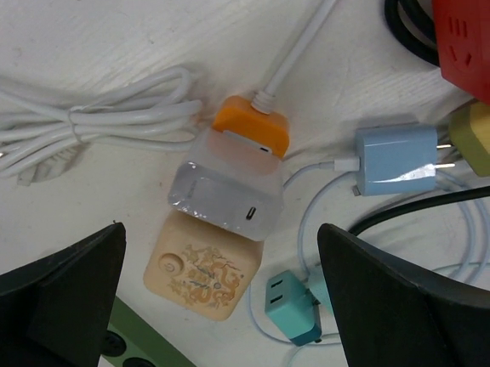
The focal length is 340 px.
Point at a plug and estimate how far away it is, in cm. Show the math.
Location: (290, 308)
Endpoints: (268, 280), (318, 339)
Apparent size = √((318 - 268)² + (339 - 280)²) = 77 px
Actual size ≈ 6.0 cm
Distance = focal length × actual size / apparent size = 340 × 6.0 / 77 = 26.5 cm
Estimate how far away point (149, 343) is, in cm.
33.1
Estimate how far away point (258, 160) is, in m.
0.192
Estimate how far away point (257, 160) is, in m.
0.190
